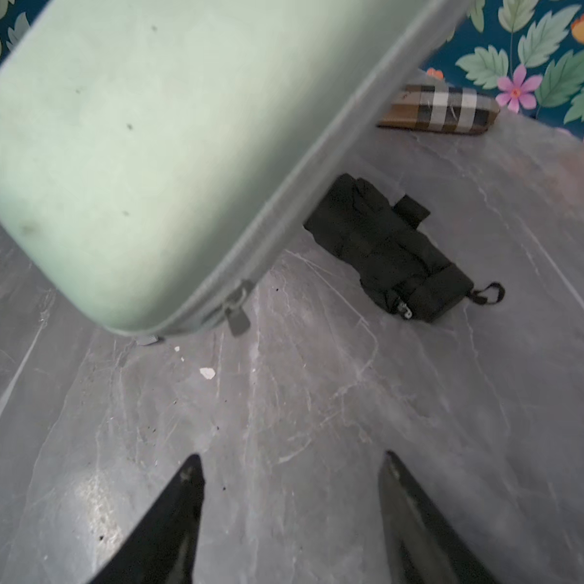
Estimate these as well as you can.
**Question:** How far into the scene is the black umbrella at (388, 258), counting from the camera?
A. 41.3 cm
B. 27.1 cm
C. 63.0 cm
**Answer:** B.

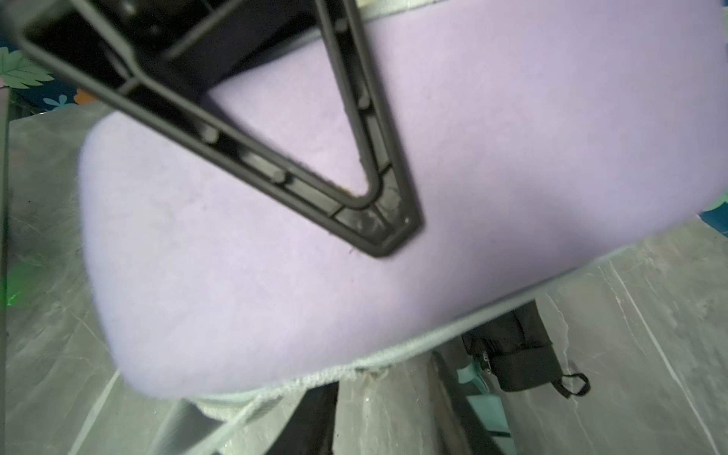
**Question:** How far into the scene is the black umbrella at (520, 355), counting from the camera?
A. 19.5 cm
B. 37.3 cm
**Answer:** A.

